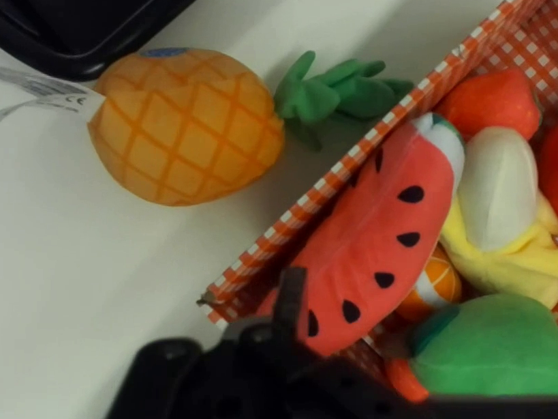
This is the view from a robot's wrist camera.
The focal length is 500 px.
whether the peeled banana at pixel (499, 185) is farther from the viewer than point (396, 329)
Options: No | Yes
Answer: No
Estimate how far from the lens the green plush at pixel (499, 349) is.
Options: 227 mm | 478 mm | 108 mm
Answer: 227 mm
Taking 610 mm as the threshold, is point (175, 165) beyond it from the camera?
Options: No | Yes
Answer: No
